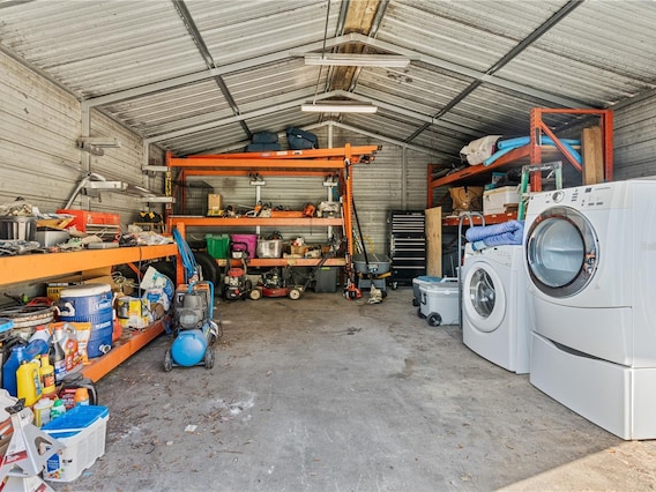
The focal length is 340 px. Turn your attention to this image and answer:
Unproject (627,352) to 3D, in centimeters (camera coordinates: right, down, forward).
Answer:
(168, 60, 201)

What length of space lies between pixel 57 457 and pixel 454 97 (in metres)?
6.05

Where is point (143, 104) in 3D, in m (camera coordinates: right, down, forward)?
(-2.55, -1.95, 4.62)

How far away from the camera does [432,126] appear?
22.4 feet

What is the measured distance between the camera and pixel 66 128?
372cm

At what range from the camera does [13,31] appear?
266 centimetres

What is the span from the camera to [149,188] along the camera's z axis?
6.07m

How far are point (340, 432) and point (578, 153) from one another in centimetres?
472

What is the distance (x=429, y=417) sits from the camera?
2.20 metres

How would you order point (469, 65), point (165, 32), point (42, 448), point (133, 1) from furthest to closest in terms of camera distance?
point (469, 65) > point (165, 32) > point (133, 1) > point (42, 448)

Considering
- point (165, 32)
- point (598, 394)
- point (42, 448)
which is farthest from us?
point (165, 32)

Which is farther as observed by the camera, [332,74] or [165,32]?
[332,74]

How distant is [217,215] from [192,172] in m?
1.49

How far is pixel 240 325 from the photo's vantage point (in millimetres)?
4302

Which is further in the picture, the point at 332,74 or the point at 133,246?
the point at 332,74

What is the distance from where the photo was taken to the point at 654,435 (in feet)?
6.69

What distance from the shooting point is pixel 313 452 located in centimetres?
182

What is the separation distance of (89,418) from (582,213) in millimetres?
3026

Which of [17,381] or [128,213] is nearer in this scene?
[17,381]

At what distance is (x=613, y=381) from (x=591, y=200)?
107cm

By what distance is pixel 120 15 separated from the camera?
9.31 ft

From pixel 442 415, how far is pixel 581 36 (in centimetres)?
374

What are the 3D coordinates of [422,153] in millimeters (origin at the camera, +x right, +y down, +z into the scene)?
(2183, -2173, 8131)
